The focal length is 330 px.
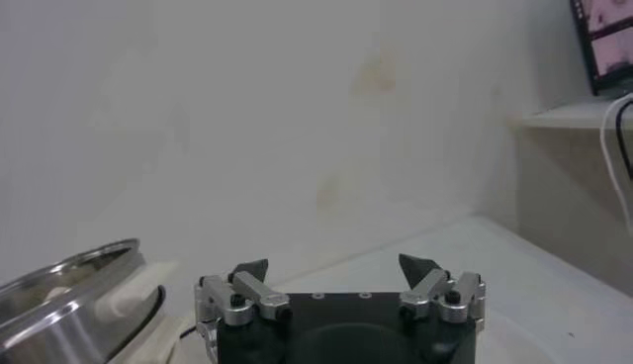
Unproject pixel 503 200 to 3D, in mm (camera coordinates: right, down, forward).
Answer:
(370, 29, 658)

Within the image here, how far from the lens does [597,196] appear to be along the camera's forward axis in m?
0.668

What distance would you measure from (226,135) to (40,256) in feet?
1.413

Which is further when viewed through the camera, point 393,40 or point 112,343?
point 393,40

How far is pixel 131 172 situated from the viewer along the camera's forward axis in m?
0.595

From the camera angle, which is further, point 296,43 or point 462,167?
point 462,167

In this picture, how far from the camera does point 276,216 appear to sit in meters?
0.628

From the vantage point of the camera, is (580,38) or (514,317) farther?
(580,38)

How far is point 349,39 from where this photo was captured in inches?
22.66

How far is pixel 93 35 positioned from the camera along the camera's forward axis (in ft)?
1.792

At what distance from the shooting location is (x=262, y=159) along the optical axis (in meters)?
0.605

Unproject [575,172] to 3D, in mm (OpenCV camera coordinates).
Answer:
(517, -27, 659)

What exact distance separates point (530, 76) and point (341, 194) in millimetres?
421

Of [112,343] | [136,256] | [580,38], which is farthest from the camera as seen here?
[580,38]

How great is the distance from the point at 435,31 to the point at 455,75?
0.087 metres

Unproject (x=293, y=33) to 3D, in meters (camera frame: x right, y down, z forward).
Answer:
(-0.047, -0.264, 0.566)

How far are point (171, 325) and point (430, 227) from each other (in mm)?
494

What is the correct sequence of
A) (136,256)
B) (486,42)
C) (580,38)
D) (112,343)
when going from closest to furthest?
(112,343)
(136,256)
(580,38)
(486,42)

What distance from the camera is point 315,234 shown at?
0.640 metres

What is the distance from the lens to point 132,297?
294 millimetres

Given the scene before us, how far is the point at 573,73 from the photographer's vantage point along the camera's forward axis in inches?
24.43

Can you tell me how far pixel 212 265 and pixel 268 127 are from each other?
29.0cm

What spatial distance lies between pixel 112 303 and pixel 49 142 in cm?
45.0
